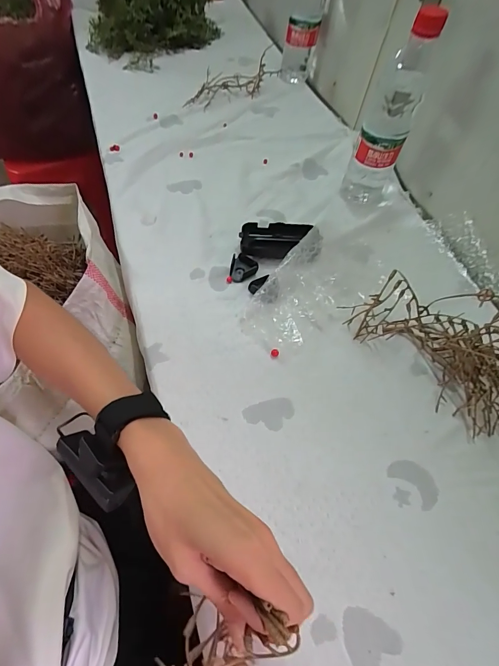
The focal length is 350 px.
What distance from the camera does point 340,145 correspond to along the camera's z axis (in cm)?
70.0

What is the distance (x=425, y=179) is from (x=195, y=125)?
428 mm

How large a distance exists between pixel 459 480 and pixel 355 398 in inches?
4.89

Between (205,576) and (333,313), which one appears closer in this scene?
(205,576)

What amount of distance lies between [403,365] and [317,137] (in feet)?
1.57

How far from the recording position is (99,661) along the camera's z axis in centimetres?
32.2

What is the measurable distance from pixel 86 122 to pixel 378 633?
1287mm

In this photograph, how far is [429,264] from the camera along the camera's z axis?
0.54 m

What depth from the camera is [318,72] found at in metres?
0.86

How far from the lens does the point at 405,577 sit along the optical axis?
1.022ft

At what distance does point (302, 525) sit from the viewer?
0.32m

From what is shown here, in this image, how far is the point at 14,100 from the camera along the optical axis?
3.240 feet

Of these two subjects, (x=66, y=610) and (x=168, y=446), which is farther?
(x=66, y=610)

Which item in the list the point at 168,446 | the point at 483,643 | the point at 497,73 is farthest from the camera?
the point at 497,73

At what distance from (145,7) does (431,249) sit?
0.84 m

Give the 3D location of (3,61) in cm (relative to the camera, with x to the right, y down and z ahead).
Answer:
(-63.9, -67.9, 91.1)

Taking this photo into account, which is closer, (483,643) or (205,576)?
(205,576)

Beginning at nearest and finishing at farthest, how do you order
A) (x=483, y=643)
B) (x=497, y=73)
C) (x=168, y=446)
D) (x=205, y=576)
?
(x=205, y=576), (x=168, y=446), (x=483, y=643), (x=497, y=73)

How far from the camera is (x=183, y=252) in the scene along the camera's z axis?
519 mm

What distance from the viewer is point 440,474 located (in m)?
0.37

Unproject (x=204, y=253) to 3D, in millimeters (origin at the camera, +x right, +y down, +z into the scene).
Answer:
(-71, -107, 519)

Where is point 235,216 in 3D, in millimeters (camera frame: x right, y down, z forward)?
(-29, -170, 564)

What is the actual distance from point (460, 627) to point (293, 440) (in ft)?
0.67
